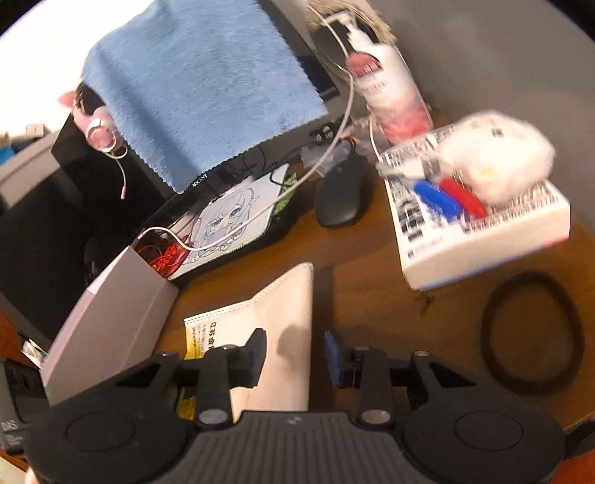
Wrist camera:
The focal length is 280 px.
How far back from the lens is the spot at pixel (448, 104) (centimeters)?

About 29.1 centimeters from the camera.

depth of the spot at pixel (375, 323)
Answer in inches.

I'd estimate 6.8 inches.

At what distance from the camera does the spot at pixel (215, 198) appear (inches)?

20.2 inches.

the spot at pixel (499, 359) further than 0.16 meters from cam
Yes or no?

no

